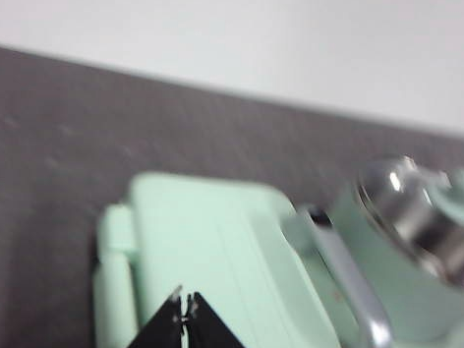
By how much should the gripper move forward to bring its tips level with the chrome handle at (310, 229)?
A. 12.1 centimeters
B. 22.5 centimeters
B.
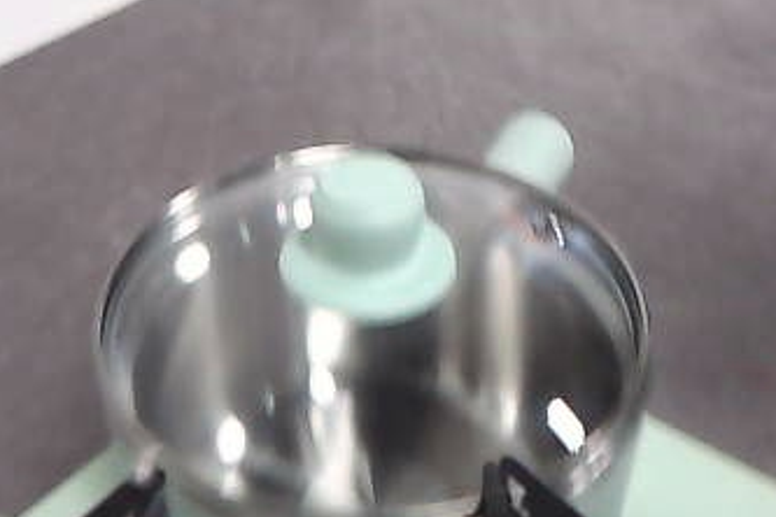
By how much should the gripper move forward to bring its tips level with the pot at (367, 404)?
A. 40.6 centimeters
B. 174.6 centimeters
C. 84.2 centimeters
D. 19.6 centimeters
D.
